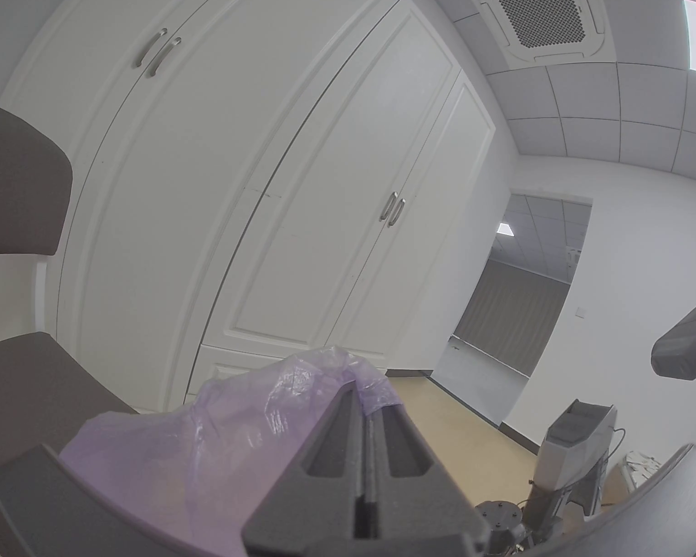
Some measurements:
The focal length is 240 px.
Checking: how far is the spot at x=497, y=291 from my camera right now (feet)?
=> I'd say 17.5 ft.
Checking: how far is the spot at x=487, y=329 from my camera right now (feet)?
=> I'd say 16.9 ft.
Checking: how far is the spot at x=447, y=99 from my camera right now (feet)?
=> I'd say 2.4 ft.
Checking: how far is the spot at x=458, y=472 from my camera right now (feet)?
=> I'd say 3.5 ft.
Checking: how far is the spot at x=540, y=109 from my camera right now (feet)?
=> I'd say 4.9 ft.
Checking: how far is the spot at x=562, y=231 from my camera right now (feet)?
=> I'd say 9.9 ft.
